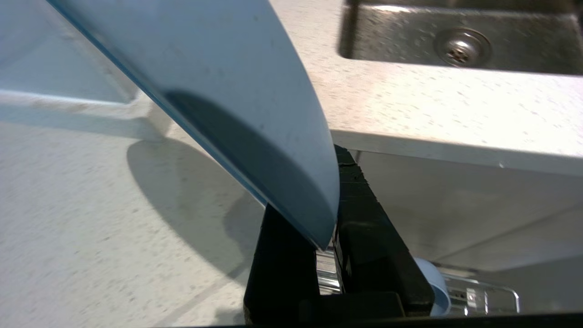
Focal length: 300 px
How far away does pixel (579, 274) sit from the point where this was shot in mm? 416
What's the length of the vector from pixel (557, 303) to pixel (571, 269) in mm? 58
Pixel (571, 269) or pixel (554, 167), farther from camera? pixel (571, 269)
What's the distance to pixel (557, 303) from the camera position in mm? 444
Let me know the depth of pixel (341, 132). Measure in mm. 291
